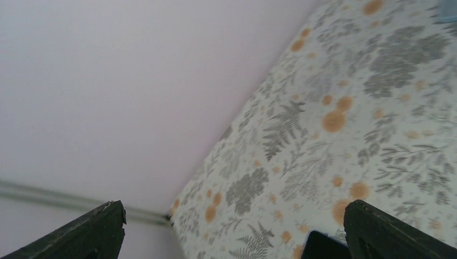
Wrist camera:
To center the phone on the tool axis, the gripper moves 0.15 metres right and 0.26 metres down.
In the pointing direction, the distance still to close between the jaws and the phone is 0.19 metres.
